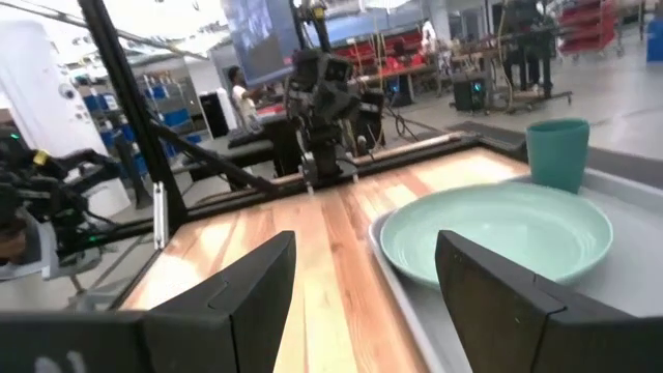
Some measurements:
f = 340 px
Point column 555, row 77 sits 5.23 m from the camera.
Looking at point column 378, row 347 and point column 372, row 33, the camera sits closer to point column 378, row 347.
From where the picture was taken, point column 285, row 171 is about 1.28 m away.
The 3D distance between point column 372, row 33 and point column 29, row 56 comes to 4.28 m.
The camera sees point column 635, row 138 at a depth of 2.93 m.
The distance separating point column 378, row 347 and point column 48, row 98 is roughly 4.91 m.
